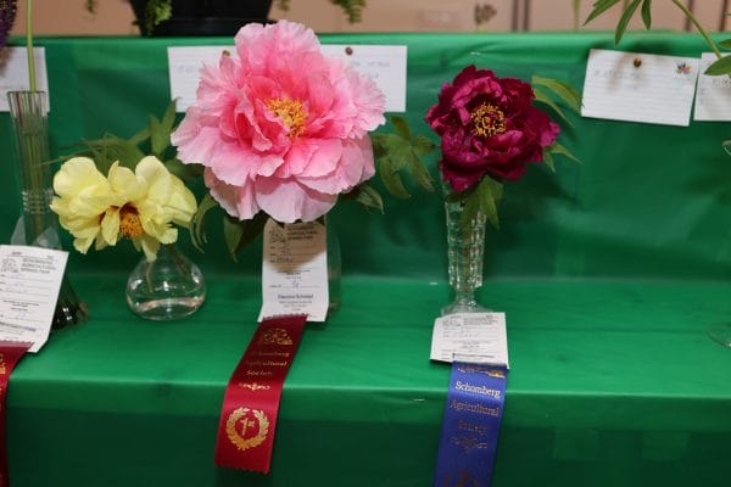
1. I'm curious how long the clear glass vase at [39, 194] is. (Unit: inches)
I'd say 9.4 inches.
2. What's the range from the camera to the clear glass vase at [39, 194]? (Unit: inches)
The depth is 40.4 inches.
